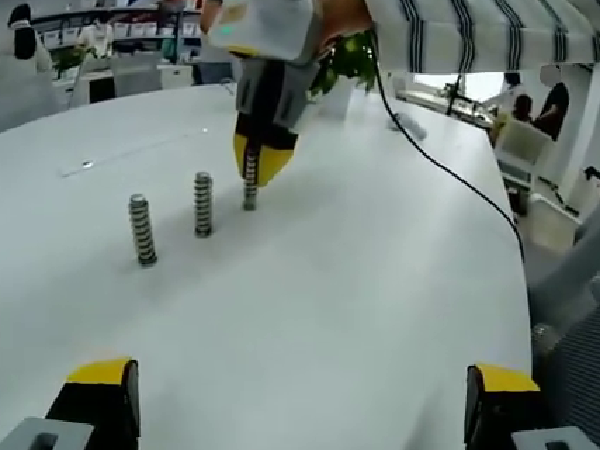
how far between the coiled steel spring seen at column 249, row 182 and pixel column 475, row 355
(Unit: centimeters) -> 26.1
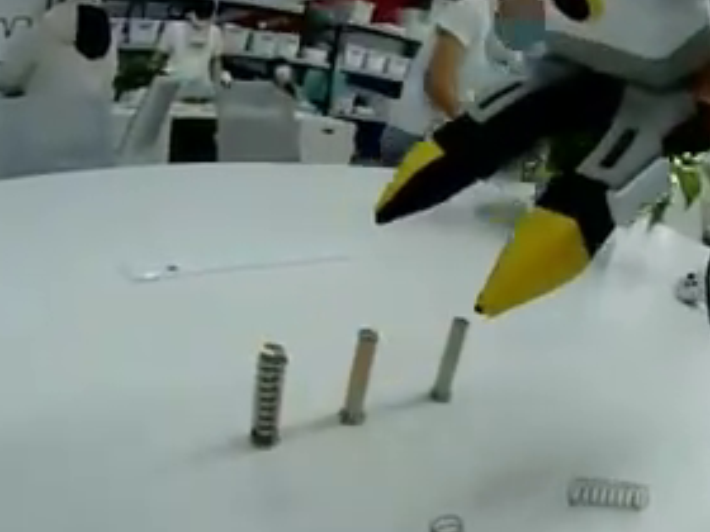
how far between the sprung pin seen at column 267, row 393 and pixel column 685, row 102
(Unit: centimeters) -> 24.6
